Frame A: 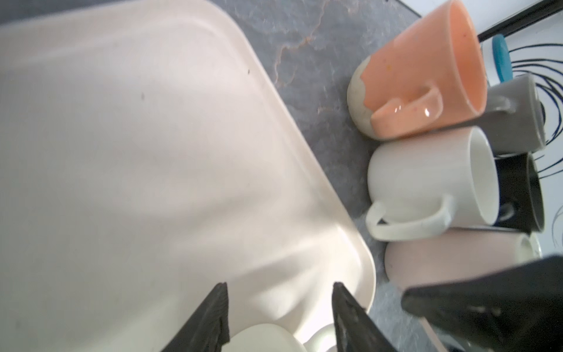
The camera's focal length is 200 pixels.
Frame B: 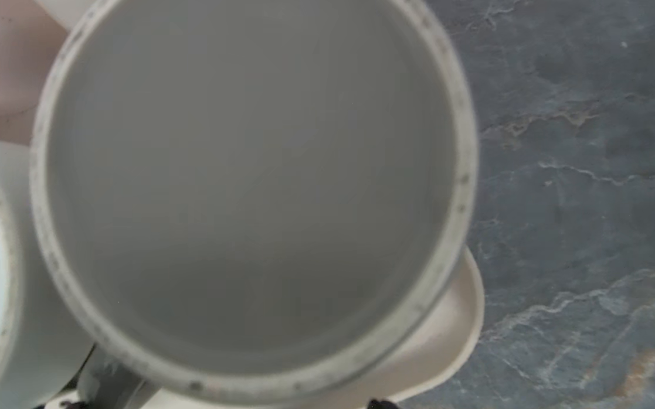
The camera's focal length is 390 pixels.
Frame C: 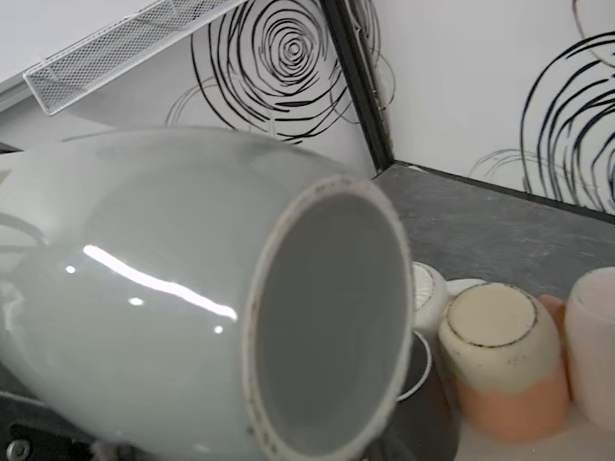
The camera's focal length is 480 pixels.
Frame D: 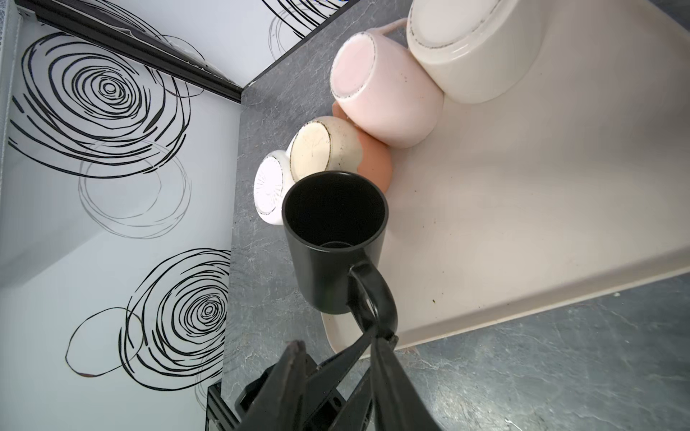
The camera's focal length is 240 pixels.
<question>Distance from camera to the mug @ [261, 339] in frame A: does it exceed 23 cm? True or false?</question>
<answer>false</answer>
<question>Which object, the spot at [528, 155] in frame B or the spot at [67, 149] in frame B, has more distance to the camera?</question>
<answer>the spot at [528, 155] in frame B</answer>
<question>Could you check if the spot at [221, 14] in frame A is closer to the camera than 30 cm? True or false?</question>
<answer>true</answer>
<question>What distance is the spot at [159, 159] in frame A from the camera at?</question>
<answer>11.4 cm</answer>
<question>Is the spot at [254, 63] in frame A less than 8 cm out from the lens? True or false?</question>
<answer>false</answer>
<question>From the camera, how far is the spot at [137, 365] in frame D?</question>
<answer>52.1 cm</answer>
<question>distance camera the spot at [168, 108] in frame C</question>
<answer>69.3 cm</answer>
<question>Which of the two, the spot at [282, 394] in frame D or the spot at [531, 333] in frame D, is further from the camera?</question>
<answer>the spot at [531, 333] in frame D</answer>
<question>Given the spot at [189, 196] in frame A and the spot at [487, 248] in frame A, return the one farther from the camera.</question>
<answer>the spot at [487, 248] in frame A</answer>
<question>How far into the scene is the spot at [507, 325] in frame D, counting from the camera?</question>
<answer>20.4 cm</answer>
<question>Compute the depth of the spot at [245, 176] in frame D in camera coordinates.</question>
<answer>57.0 cm</answer>
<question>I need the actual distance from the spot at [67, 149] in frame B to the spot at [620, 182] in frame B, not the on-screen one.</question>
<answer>20.6 cm</answer>
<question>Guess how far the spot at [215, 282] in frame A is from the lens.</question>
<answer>12.4 cm</answer>
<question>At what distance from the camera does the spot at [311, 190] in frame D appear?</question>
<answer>20.6 cm</answer>
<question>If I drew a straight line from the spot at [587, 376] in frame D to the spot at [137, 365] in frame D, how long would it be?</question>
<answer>73.2 cm</answer>
